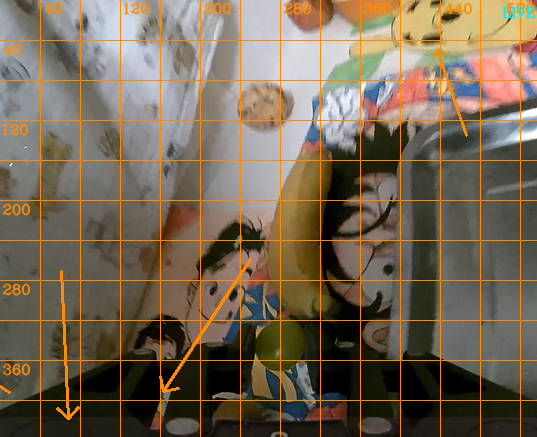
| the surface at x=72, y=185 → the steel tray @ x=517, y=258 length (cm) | 31.9 |
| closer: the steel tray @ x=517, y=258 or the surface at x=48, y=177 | steel tray @ x=517, y=258 |
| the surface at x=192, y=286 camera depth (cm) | 29.5 |
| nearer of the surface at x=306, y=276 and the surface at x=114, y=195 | surface at x=306, y=276 |
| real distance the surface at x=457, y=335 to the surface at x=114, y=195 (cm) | 28.4 |
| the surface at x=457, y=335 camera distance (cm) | 13.5 |
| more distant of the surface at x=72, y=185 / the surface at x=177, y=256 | surface at x=177, y=256 |
